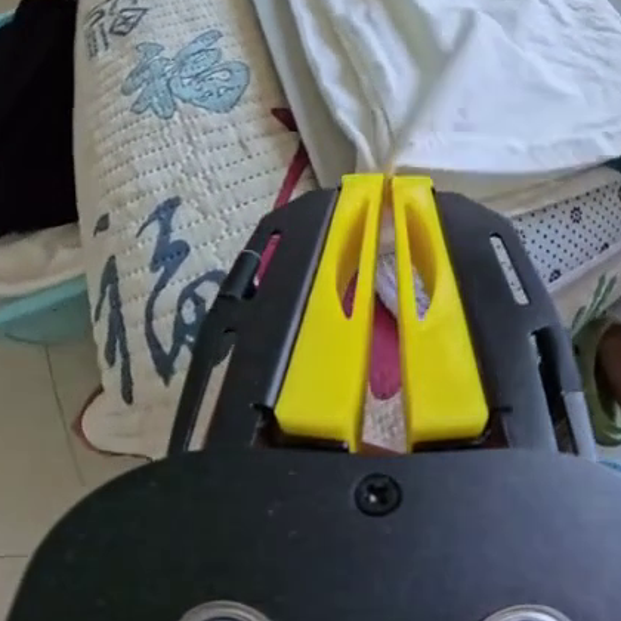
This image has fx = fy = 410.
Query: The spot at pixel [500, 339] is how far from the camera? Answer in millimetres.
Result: 73 mm
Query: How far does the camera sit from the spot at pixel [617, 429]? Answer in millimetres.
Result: 499 mm
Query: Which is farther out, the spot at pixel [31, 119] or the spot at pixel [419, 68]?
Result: The spot at pixel [31, 119]
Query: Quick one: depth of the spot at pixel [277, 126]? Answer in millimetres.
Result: 223 mm
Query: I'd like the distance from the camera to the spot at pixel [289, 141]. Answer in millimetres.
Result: 220 mm
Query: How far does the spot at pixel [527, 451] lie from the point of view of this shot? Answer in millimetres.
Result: 56 mm
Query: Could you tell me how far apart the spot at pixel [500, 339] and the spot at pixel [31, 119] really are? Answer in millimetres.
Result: 572 mm
